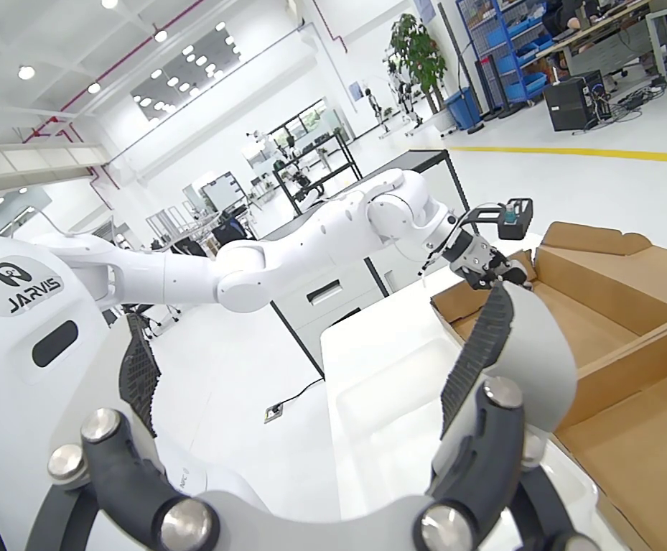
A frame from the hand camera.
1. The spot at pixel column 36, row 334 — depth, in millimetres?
That's 312 millimetres.
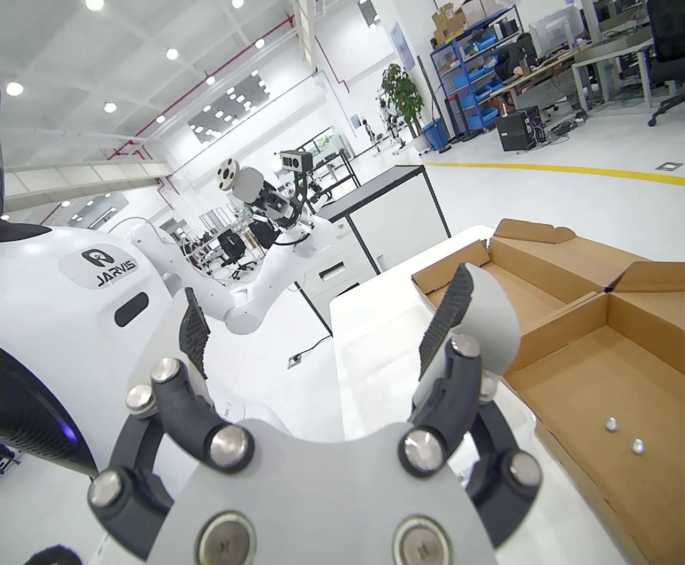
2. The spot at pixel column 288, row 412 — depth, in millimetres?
That's 1562 millimetres.
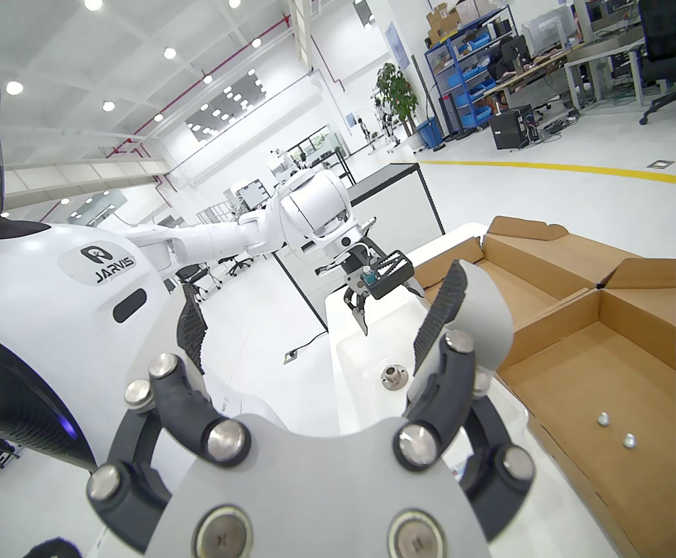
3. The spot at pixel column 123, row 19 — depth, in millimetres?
That's 3121 millimetres.
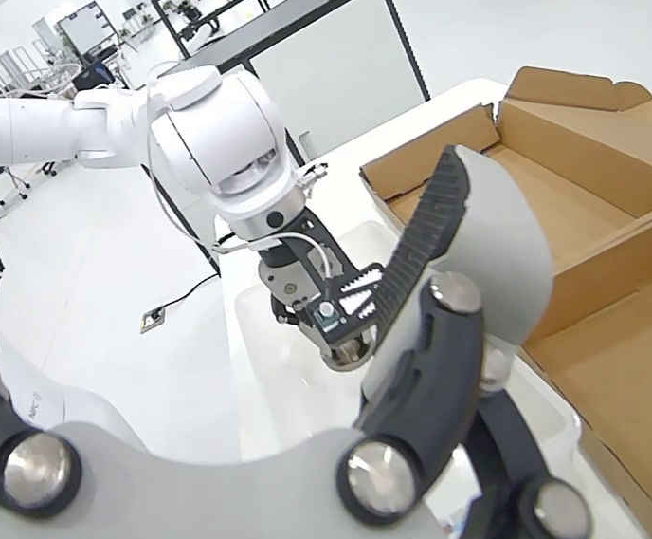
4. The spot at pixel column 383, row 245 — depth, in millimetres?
That's 663 millimetres.
